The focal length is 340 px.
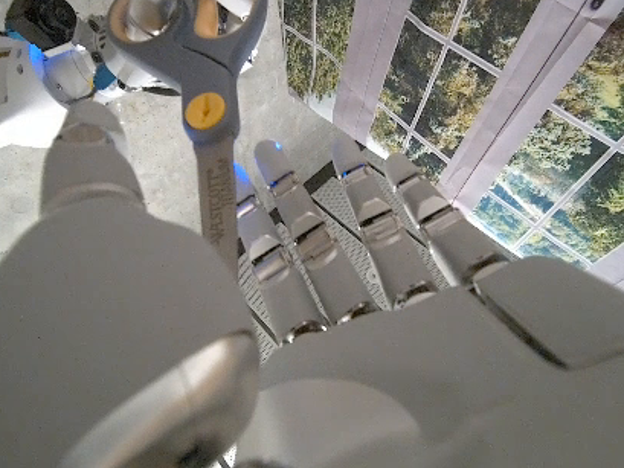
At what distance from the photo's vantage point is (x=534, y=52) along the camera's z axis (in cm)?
55.2

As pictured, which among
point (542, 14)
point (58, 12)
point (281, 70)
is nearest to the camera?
point (58, 12)

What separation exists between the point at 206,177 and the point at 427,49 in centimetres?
70.7

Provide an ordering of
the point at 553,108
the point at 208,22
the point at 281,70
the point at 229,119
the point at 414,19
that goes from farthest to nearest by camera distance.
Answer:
the point at 281,70 > the point at 414,19 > the point at 553,108 > the point at 208,22 > the point at 229,119

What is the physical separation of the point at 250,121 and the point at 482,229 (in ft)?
2.935

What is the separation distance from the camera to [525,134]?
0.624 metres

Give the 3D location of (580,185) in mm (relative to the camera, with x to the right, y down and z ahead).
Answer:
(482, -81, 600)

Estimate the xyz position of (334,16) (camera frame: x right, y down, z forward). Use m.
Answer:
(0.058, -0.513, 0.855)

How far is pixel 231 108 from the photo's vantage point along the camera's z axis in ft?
0.452

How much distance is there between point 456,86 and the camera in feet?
2.224

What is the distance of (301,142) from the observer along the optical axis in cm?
162.5

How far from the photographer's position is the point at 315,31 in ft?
3.066

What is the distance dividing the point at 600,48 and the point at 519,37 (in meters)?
0.116

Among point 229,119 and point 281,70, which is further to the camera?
point 281,70

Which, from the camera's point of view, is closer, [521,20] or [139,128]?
[521,20]

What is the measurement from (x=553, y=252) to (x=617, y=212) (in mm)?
138

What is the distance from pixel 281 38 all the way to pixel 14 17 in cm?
94.0

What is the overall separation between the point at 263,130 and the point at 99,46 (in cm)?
114.6

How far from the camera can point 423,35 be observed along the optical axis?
26.92 inches

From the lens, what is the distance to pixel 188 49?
0.153 m

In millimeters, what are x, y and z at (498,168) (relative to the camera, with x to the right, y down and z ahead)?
(383, -125, 691)

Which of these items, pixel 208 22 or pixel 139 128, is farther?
pixel 139 128

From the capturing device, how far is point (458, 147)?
2.413 feet
